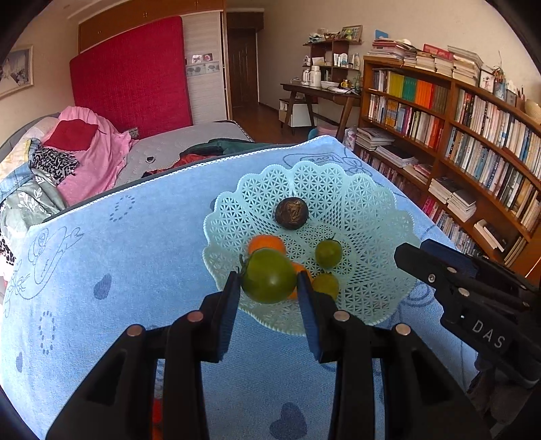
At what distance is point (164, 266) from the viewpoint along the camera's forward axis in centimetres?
22.3

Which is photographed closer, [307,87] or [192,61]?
[307,87]

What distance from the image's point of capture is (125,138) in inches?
60.36

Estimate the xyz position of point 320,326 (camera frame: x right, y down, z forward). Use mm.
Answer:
(21, 41, 75)

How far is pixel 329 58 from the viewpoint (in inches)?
70.80

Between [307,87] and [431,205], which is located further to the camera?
[307,87]

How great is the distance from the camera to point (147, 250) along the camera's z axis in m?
0.24

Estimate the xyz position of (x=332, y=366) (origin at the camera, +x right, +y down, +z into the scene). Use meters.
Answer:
(0.056, 0.125, 0.145)

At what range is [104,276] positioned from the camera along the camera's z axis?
202 mm

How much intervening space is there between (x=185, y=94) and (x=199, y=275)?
2930mm

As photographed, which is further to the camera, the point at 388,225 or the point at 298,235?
the point at 298,235

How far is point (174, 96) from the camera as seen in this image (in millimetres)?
2212

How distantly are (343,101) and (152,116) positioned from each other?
2.38 metres

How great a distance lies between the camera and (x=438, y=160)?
91.9cm

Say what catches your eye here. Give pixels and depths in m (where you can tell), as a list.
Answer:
- red fruit (156,410)
- pale green lattice basket (305,168): 0.269 m
- dark round fruit (291,213): 0.244 m
- bookshelf (456,135)
- small yellow-green fruit (326,284): 0.176 m
- blue cloth (118,253): 0.230 m

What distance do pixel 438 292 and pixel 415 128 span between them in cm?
153.6

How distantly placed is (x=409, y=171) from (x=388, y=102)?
0.57 meters

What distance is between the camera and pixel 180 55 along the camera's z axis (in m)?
1.88
